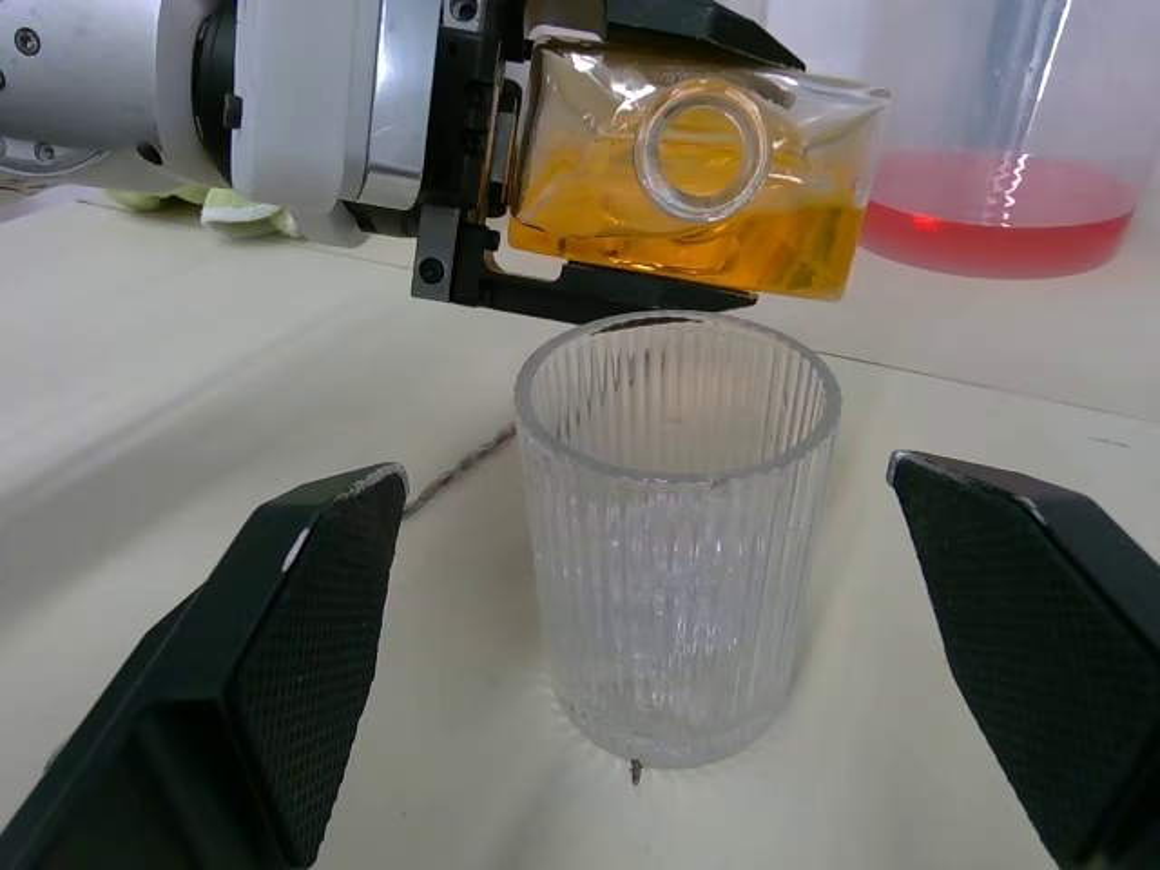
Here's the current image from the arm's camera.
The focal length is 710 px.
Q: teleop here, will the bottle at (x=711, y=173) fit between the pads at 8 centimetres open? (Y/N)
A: Y
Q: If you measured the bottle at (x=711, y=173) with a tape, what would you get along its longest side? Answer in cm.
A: 8.0 centimetres
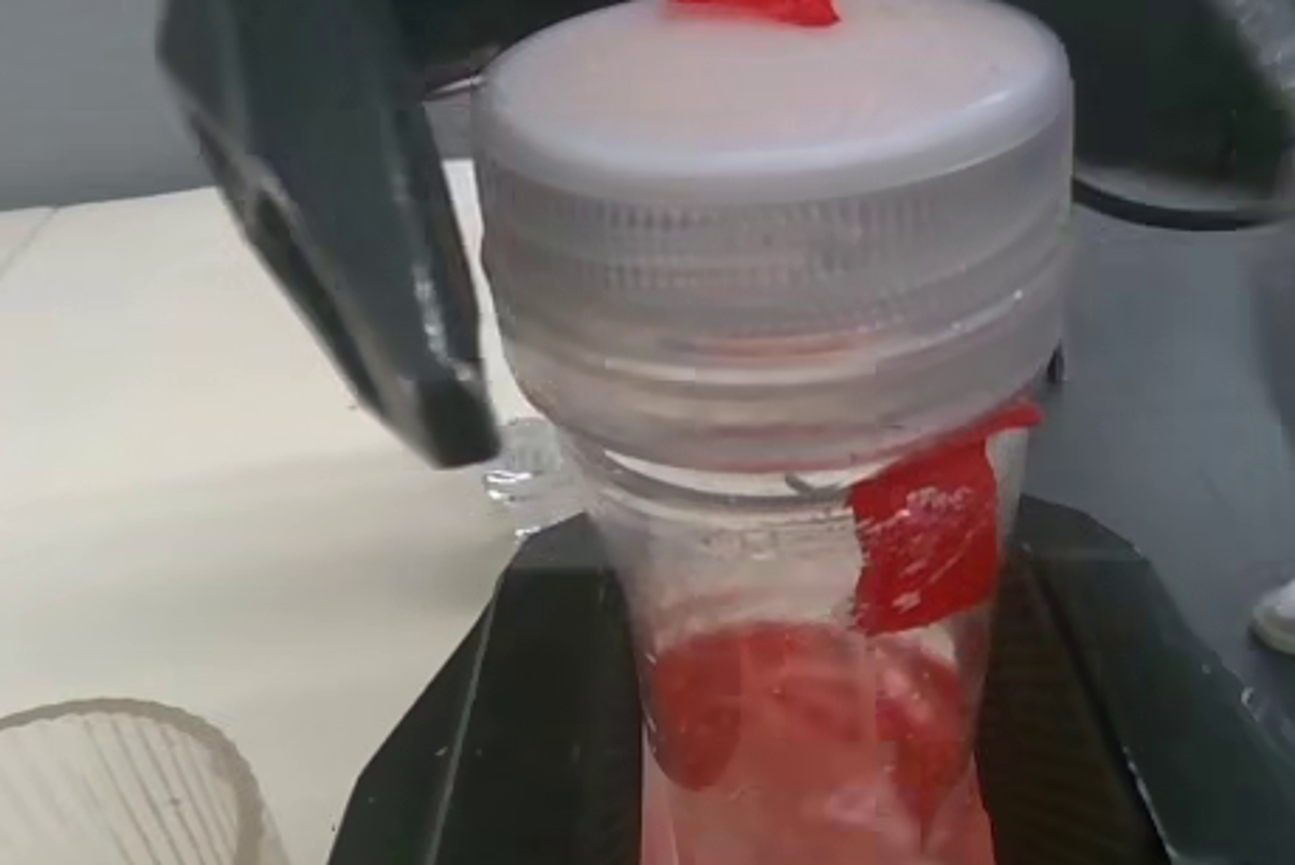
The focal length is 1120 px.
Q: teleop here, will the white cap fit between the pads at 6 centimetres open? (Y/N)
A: Y
